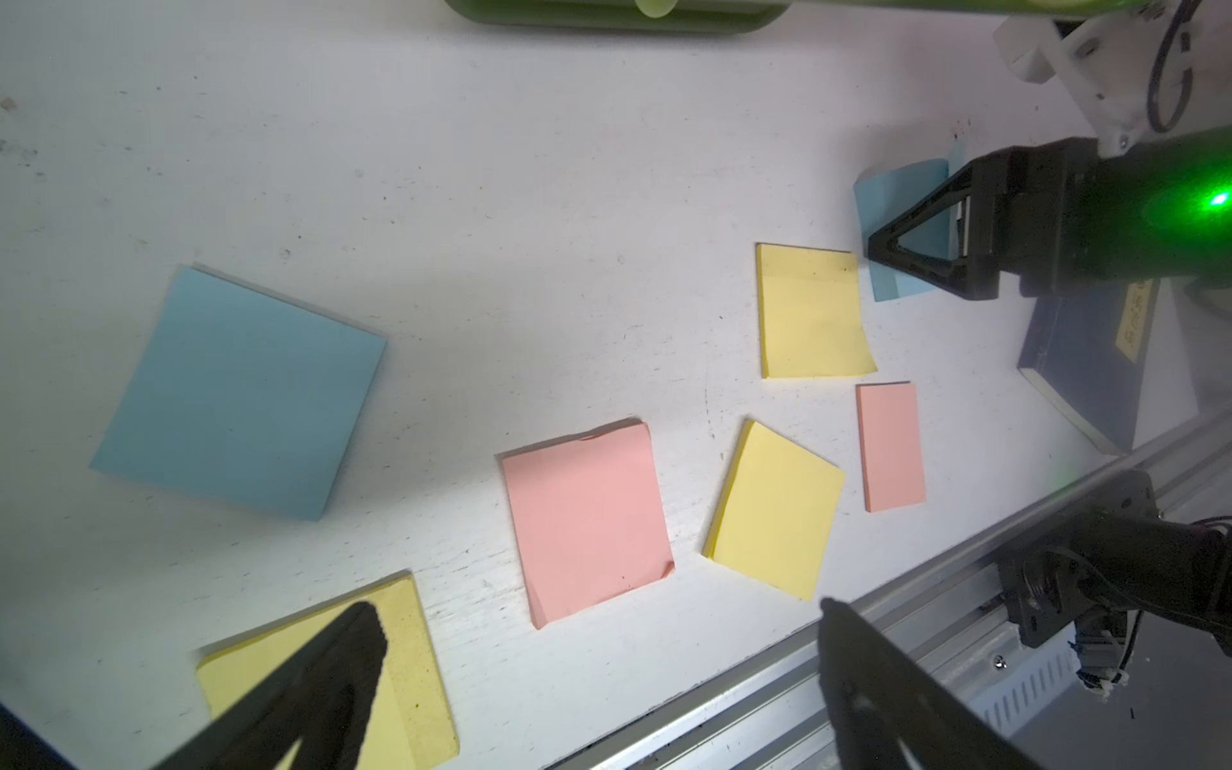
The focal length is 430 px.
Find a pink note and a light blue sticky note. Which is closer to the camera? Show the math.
Pink note: pixel (584, 487), depth ≈ 21.5 cm
Light blue sticky note: pixel (233, 423), depth ≈ 17.5 cm
Depths: 17.5 < 21.5
Answer: light blue sticky note
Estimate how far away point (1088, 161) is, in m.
0.20
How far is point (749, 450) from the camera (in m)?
0.25
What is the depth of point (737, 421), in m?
0.25
